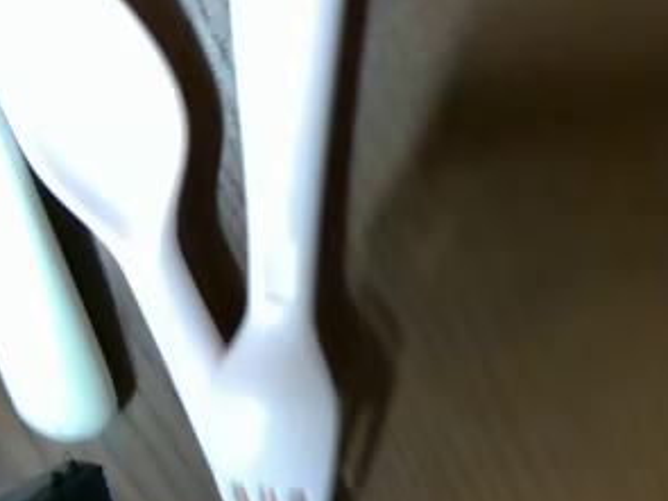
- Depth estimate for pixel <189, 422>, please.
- ~17.1 cm
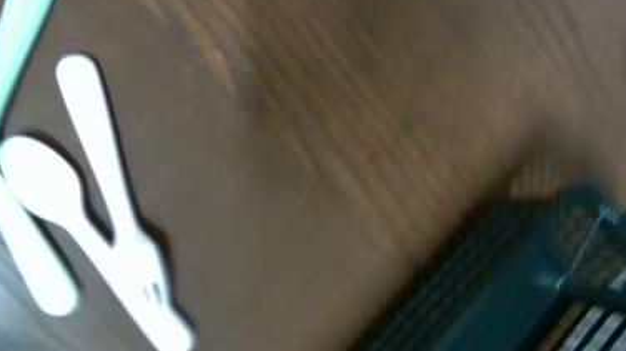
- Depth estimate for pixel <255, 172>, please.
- ~34.3 cm
